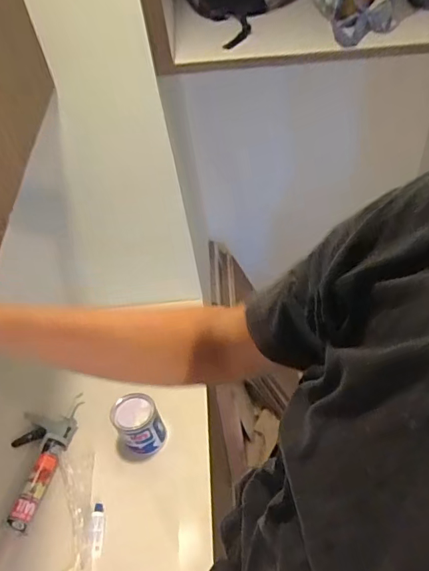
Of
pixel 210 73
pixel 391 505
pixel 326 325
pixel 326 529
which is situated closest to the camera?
pixel 391 505

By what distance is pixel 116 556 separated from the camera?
90.3 cm

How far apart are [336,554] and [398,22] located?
1.29 metres

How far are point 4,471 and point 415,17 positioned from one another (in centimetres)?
145.2

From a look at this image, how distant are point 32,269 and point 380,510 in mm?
1238

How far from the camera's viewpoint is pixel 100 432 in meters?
1.10

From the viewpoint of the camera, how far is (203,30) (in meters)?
1.20

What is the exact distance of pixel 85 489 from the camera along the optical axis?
3.201 ft

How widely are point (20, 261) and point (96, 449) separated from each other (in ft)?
1.73

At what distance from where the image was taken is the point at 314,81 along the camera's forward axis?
1.15 m

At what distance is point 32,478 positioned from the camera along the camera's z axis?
1.00 meters

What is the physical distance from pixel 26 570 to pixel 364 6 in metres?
1.48

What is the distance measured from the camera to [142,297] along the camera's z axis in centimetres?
153.1

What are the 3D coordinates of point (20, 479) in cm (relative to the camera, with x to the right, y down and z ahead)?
(-45.6, 47.2, 106.6)

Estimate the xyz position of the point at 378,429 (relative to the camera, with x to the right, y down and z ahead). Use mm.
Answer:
(82, 73, 207)

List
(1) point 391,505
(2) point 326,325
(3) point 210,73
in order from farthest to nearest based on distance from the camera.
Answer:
(3) point 210,73 > (2) point 326,325 > (1) point 391,505

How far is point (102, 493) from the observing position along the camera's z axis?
0.98 meters

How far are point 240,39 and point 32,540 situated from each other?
122.3 centimetres

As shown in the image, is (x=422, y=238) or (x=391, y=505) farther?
(x=422, y=238)

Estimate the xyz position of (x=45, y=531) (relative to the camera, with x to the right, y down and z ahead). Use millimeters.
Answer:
(-373, 553, 960)

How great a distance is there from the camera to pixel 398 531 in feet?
0.60

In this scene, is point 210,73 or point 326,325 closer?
point 326,325

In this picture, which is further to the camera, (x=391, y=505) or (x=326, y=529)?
(x=326, y=529)
